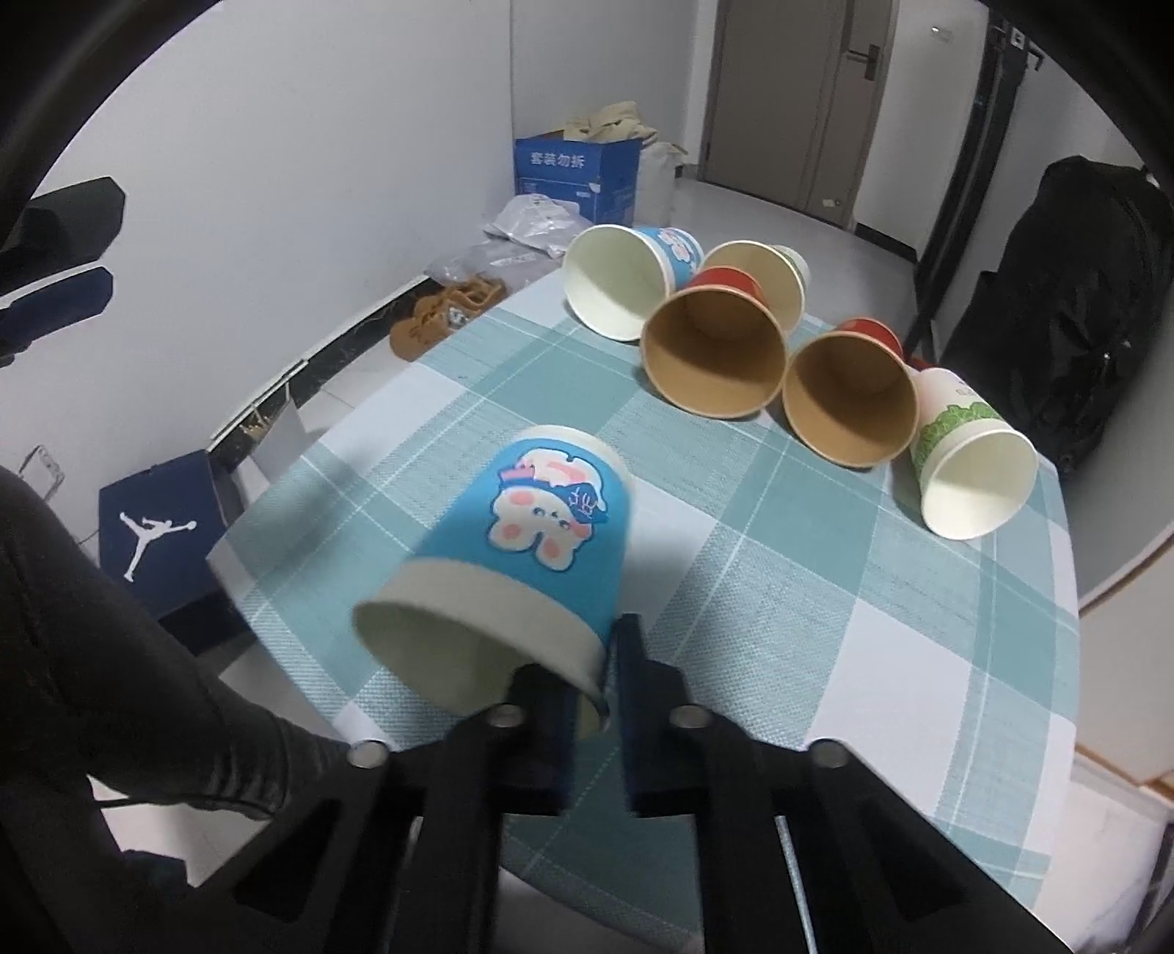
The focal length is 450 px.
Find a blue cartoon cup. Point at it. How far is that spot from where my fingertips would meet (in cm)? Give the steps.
Where the fingertips would meet: at (603, 634), depth ≈ 12.9 cm
Blue cartoon cup: at (514, 566), depth ≈ 10.0 cm
Forward = object depth − fingertip depth = 10.0 − 12.9 = -2.9 cm
Right of the fingertips ≈ -2.0 cm
Down from the fingertips ≈ -2.4 cm
Total distance = √(forward² + right² + down²) = √((-2.9)² + (-2.0)² + (-2.4)²) = 4.3 cm
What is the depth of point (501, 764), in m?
0.068
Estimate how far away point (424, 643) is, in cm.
12.4
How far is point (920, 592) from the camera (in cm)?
16.6
